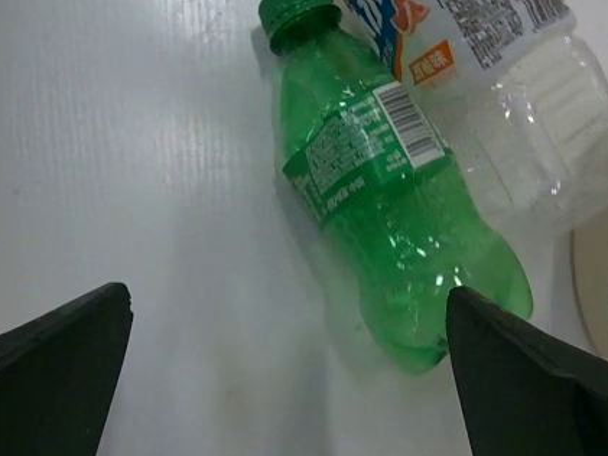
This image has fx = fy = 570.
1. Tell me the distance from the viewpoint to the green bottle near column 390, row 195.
19.4 cm.
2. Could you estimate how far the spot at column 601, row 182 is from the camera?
23.1 cm.
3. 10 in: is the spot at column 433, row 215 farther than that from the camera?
No.
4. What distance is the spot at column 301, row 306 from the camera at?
24.4 cm.
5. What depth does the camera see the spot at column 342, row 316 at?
24.9 cm.
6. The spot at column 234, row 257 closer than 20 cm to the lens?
No.
